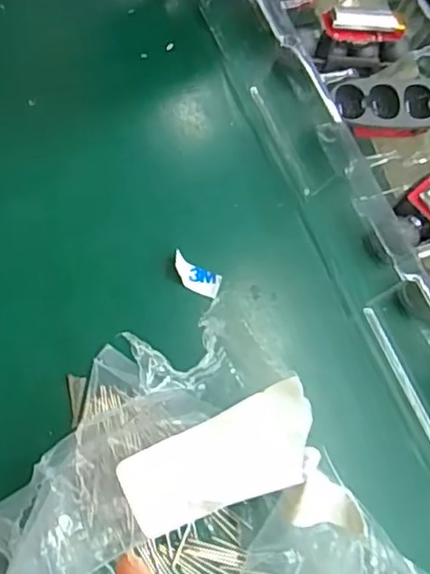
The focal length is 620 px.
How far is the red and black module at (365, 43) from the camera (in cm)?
30.0
